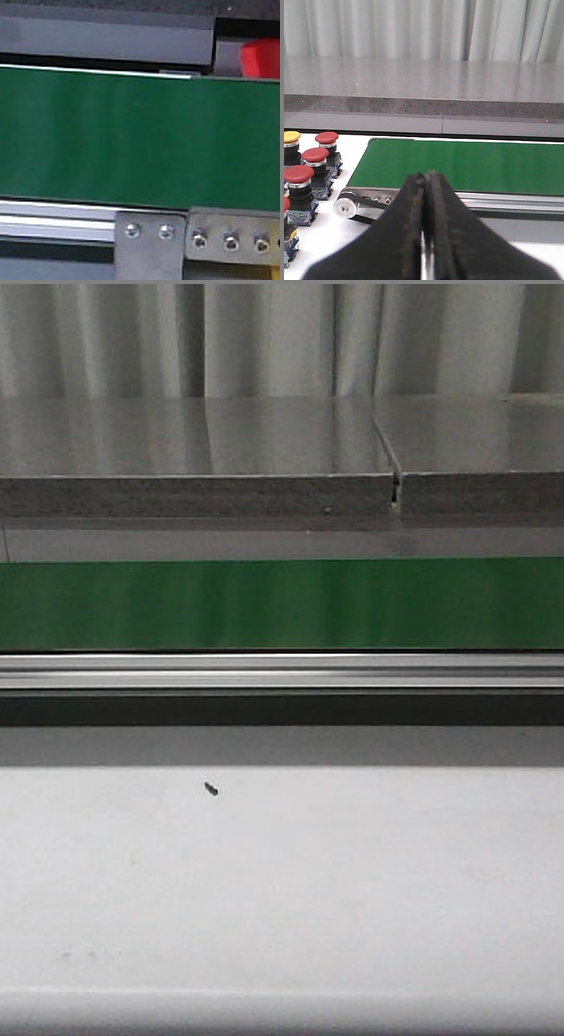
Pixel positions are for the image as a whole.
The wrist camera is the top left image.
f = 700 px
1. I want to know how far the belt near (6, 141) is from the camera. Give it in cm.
37.2
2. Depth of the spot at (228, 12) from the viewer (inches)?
23.7
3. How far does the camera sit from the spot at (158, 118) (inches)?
15.8
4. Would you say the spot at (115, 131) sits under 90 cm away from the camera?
Yes
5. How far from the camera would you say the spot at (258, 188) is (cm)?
33.8
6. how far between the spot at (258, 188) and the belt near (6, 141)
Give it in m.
0.135
